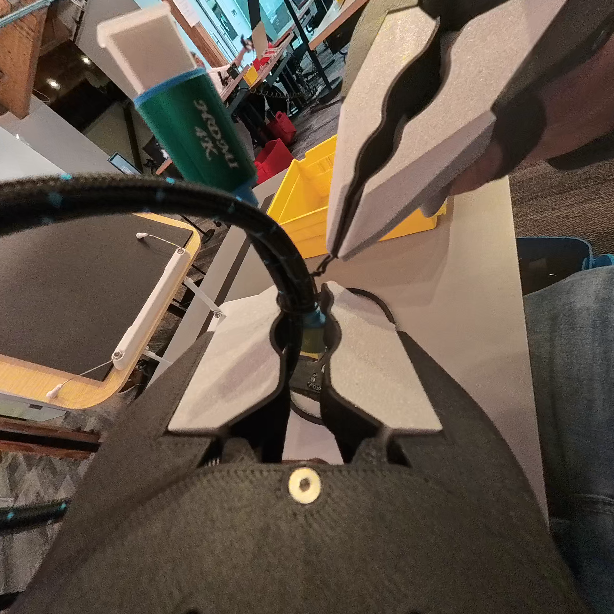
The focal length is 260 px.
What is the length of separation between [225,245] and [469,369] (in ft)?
2.536

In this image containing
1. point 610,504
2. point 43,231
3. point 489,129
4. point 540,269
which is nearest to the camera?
point 489,129

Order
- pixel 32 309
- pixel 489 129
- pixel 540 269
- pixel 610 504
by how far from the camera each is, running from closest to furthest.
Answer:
1. pixel 489 129
2. pixel 610 504
3. pixel 32 309
4. pixel 540 269

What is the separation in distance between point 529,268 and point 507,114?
832mm

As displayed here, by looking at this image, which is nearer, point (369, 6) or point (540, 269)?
point (369, 6)

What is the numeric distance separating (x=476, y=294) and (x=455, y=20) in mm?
247

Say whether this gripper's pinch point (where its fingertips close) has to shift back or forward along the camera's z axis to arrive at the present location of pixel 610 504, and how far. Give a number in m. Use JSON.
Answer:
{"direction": "forward", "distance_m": 0.042}

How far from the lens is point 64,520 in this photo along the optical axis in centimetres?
4.8

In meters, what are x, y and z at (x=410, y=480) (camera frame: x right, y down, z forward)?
(0.020, 0.033, 0.050)

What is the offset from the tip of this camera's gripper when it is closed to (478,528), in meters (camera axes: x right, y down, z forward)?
(0.029, 0.048, -0.099)

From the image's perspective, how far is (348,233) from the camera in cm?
9.8

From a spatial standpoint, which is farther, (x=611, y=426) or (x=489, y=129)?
(x=611, y=426)

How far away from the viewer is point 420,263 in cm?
35.3

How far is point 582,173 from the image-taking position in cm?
97.6

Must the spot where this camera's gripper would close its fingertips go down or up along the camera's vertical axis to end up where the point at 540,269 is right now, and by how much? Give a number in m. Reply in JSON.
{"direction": "up", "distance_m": 0.090}

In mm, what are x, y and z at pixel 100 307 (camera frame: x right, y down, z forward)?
(-314, 1, 393)

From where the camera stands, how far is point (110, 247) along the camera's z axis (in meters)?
0.443

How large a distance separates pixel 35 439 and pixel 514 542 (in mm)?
2216

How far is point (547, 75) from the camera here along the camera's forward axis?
0.077 meters

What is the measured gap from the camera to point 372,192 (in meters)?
0.091

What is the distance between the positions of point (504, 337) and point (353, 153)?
249 millimetres

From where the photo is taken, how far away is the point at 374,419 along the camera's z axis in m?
0.064

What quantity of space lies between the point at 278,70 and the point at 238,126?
74.3 centimetres

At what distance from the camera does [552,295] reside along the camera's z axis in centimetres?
29.0

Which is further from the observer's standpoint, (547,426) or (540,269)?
(540,269)

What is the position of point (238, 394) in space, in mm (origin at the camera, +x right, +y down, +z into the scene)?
(-19, 24, 71)

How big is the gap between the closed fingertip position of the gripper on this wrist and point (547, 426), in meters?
0.271
